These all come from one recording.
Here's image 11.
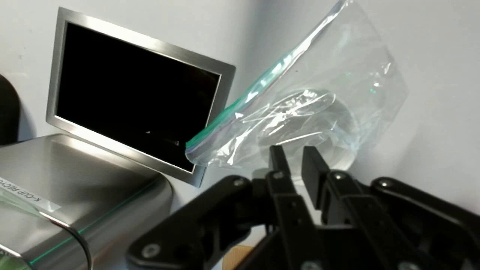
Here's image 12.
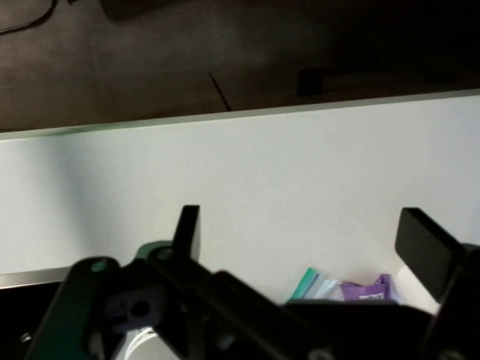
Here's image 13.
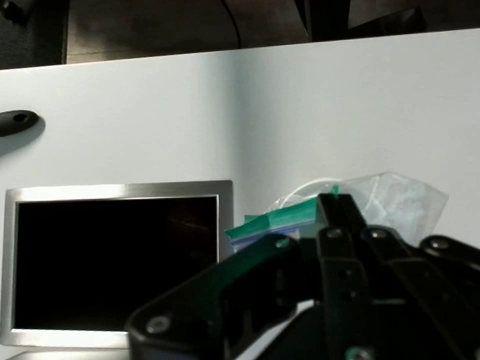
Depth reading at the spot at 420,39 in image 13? Estimated at 382 mm.
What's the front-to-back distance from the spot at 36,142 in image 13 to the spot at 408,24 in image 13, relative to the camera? Looks like 635 mm.
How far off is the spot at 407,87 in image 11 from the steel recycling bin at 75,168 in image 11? Around 433 mm.
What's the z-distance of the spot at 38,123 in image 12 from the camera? Somewhere near 1105 mm.
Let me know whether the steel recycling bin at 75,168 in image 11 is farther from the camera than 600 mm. no
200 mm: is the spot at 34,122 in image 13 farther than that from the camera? yes
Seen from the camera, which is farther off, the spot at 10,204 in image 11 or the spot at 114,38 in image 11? The spot at 114,38 in image 11 is the more distant one.
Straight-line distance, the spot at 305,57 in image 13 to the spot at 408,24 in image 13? Roughly 905 mm in a straight line.
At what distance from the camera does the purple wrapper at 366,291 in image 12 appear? Looks like 460 mm.
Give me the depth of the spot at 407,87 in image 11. I'd say 320 mm.
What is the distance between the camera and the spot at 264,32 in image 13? 1296 mm.
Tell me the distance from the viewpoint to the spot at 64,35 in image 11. Estimated at 418 mm.
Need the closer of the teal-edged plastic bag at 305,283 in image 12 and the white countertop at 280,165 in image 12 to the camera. The white countertop.
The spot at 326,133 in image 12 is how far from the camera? It's 397 mm away.
